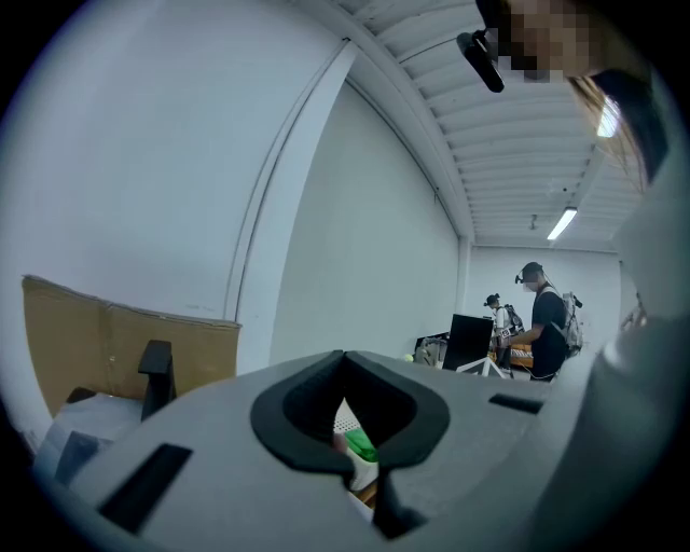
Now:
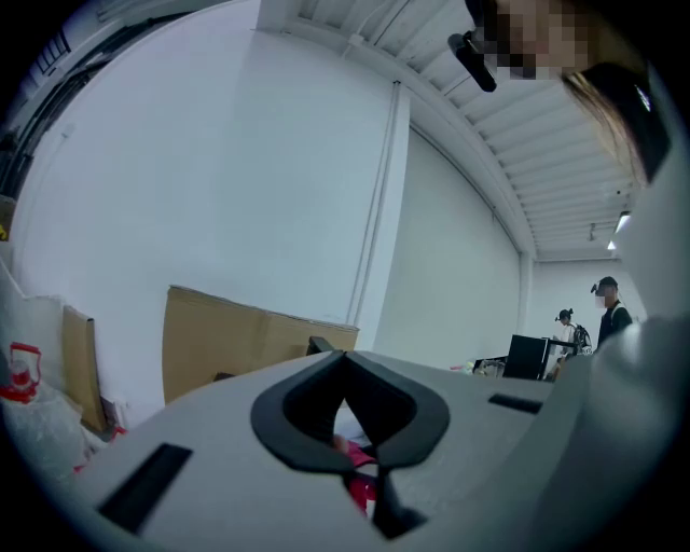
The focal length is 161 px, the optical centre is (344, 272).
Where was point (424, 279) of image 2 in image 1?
[353, 256]
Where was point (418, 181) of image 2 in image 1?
[353, 143]
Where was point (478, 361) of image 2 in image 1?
[419, 340]
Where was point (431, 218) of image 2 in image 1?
[365, 186]
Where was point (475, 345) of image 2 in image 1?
[415, 325]
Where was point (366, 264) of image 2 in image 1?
[249, 228]
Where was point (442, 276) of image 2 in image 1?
[376, 253]
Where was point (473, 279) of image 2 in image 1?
[411, 259]
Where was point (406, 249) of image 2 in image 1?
[330, 218]
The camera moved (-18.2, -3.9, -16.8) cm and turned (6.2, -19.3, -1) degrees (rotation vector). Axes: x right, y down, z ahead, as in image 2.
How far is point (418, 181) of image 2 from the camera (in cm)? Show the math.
In image 1: (353, 143)
Lens distortion: too large to triangulate
Estimated depth ≈ 102.4 cm
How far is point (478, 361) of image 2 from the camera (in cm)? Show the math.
In image 1: (419, 340)
Lens distortion: too large to triangulate
Estimated depth ≈ 146.9 cm
